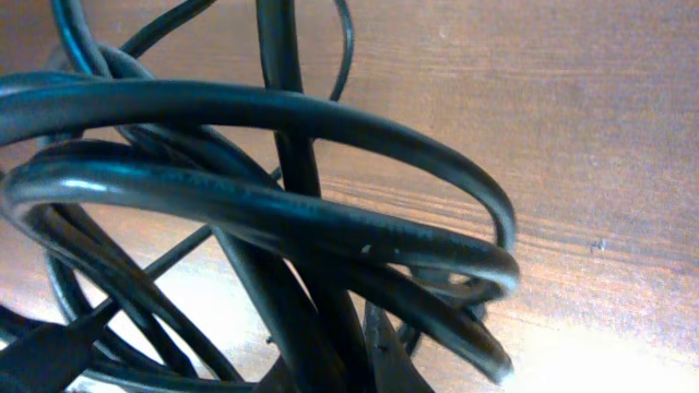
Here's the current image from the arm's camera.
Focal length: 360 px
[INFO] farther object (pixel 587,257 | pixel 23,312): pixel 23,312
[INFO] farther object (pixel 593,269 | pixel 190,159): pixel 593,269
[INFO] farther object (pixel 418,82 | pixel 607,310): pixel 418,82
